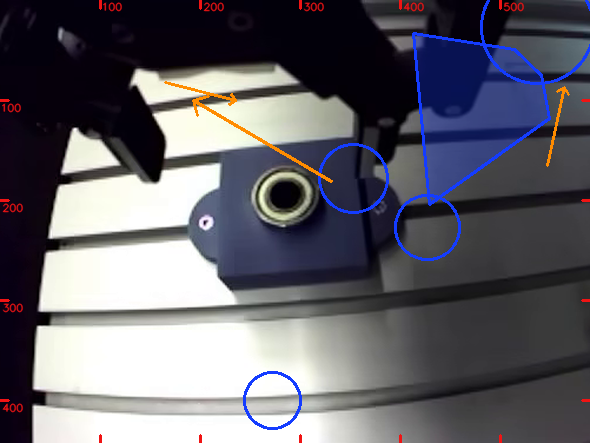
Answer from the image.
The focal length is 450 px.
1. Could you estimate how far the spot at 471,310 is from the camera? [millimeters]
around 221 millimetres
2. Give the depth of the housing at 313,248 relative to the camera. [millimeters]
around 221 millimetres
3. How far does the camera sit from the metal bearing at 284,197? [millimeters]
around 232 millimetres
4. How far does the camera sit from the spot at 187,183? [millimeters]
around 276 millimetres
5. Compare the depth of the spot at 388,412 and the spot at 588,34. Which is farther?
the spot at 588,34
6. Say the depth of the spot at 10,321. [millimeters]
around 1309 millimetres
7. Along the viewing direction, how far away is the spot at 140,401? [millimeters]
around 228 millimetres
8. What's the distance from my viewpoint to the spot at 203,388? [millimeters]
around 222 millimetres
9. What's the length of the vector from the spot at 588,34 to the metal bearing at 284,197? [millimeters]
around 299 millimetres
